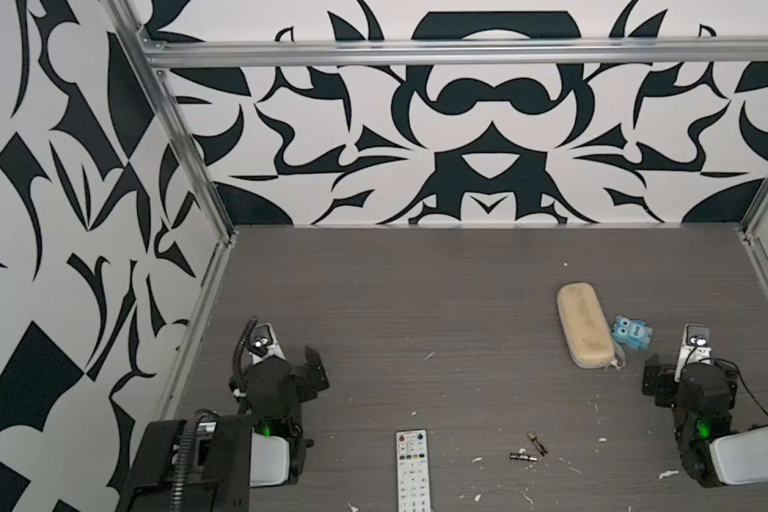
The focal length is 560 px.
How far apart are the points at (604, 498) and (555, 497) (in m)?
0.075
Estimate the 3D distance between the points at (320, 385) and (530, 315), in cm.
41.4
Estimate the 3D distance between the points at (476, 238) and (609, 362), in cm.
42.1
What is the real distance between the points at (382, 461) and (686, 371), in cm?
48.6
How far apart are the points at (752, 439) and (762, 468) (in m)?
0.031
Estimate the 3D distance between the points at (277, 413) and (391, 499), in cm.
24.2
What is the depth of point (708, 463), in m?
0.708
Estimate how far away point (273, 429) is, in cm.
74.5
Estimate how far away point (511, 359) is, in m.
1.032
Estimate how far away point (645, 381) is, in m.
0.906
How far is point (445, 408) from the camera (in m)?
0.962
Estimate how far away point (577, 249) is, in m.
1.255
